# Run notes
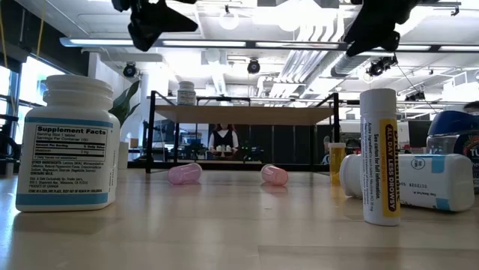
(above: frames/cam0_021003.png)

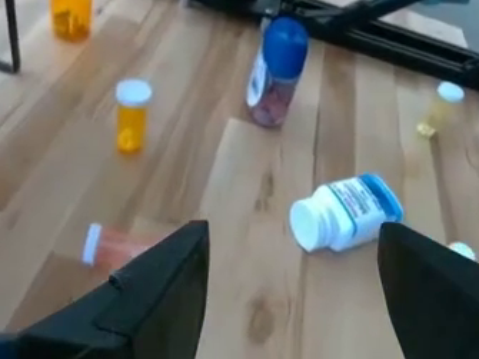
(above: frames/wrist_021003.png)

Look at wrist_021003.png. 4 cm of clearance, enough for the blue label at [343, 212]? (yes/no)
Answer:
no
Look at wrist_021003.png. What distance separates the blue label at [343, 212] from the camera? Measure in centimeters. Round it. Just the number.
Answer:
36
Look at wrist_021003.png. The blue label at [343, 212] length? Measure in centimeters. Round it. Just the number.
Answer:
9
